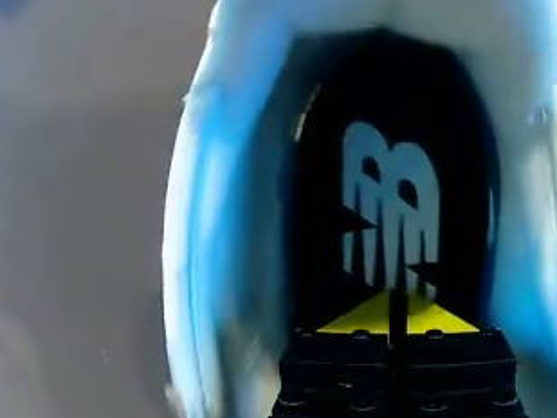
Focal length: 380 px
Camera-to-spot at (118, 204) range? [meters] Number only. 0.164
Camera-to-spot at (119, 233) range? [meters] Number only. 0.165
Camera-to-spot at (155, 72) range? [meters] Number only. 0.159
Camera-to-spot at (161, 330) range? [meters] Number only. 0.164
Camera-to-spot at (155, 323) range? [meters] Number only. 0.164
